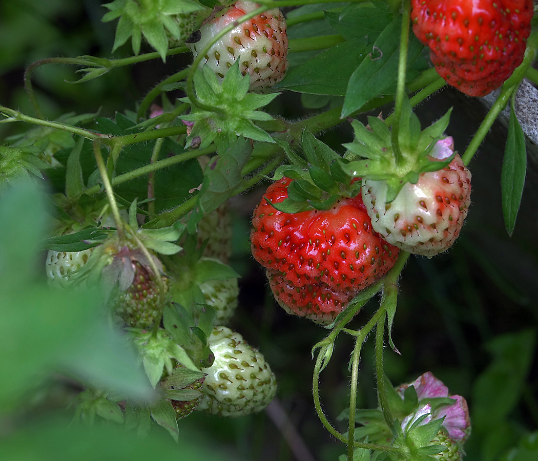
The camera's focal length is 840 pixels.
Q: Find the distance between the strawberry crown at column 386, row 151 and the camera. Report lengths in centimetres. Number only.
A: 17.2
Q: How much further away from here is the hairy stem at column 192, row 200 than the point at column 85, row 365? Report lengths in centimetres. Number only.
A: 8.0
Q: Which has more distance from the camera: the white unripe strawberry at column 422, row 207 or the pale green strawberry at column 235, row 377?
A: pale green strawberry
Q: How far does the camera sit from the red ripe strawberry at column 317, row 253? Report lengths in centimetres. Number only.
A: 19.1
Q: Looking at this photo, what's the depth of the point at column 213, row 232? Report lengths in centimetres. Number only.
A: 23.9
